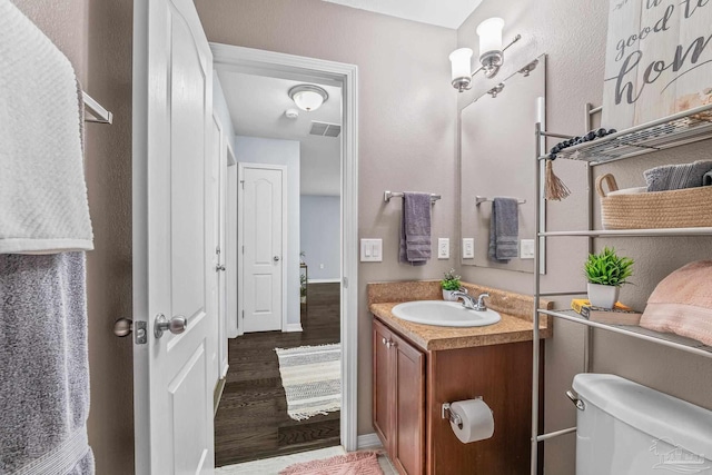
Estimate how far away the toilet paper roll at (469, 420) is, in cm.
106.6
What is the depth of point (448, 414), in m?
1.15
